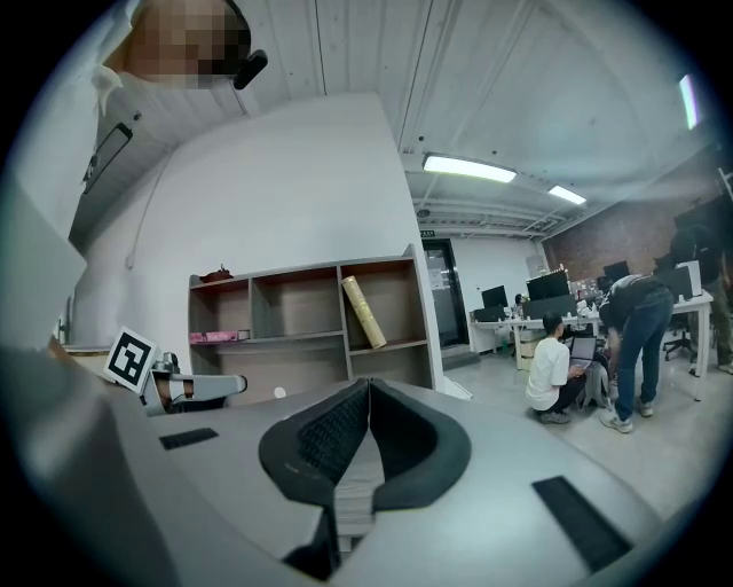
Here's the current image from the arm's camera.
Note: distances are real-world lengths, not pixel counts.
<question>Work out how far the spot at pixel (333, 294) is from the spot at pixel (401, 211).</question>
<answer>approximately 0.481 m</answer>
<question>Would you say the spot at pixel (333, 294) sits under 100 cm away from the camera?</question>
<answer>yes</answer>
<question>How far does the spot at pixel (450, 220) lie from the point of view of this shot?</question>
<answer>approximately 3.314 m</answer>
